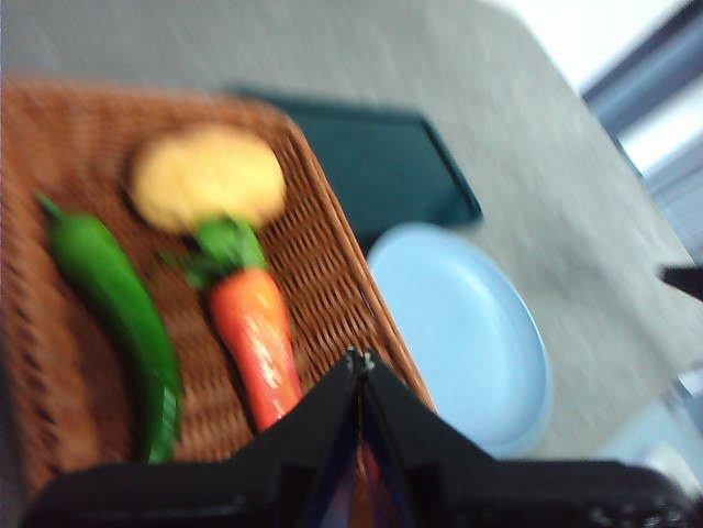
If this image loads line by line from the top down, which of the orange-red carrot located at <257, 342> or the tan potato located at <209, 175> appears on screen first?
the tan potato
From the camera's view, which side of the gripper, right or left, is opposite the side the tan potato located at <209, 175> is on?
right
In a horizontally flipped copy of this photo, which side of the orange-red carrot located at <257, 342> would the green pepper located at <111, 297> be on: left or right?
right
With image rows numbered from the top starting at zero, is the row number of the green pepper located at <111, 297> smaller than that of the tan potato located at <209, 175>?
no
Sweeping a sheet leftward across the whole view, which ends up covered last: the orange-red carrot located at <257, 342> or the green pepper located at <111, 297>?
the green pepper
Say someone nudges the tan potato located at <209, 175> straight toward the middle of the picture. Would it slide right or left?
right
